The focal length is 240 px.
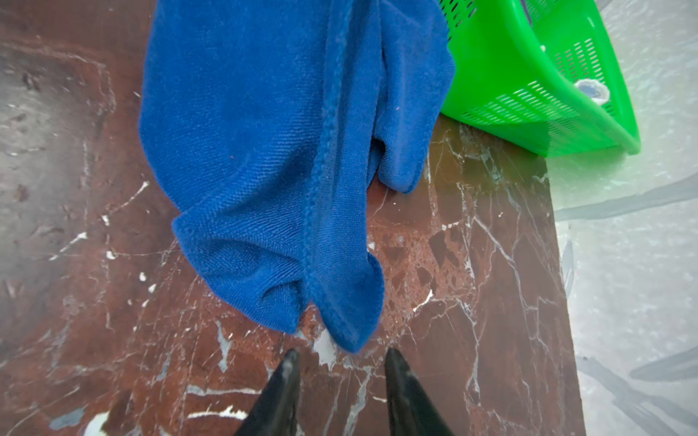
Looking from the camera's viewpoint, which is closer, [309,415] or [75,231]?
[75,231]

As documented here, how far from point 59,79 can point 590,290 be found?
1.838ft

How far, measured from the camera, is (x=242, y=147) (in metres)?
0.100

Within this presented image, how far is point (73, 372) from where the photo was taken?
93 millimetres

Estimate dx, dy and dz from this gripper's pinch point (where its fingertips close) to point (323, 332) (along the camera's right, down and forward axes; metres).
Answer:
(-0.009, 0.013, 0.053)

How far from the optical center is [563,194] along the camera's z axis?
408mm

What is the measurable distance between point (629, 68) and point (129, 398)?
0.673 meters

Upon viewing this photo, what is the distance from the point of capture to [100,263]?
0.103 metres

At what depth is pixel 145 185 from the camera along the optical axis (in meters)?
0.116

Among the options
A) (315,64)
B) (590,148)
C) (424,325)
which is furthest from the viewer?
(590,148)

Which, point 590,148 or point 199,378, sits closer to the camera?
point 199,378

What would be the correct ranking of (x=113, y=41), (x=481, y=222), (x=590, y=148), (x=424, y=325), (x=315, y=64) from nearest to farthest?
(x=315, y=64), (x=113, y=41), (x=424, y=325), (x=481, y=222), (x=590, y=148)

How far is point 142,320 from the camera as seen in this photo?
0.106 metres

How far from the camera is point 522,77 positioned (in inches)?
7.41

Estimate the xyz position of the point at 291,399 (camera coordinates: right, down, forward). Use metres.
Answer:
(-0.015, 0.053, 0.077)

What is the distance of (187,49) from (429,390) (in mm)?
238

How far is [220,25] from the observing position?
0.100 meters

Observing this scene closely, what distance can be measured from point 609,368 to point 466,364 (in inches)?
10.66

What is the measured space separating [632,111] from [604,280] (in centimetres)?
22.8

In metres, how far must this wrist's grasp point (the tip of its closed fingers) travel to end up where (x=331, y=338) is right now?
0.058

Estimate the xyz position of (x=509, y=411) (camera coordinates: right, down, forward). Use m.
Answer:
(0.156, 0.165, 0.225)

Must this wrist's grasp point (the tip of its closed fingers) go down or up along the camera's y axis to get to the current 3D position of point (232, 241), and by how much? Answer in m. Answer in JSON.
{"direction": "up", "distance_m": 0.041}

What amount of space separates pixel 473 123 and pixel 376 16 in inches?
8.17

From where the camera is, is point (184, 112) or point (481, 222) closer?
point (184, 112)

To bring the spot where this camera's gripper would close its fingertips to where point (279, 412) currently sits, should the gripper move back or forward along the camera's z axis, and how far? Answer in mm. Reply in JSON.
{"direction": "back", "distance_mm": 30}

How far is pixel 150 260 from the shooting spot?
11.2cm

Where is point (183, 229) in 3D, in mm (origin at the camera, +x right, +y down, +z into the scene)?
(-61, 3, 96)
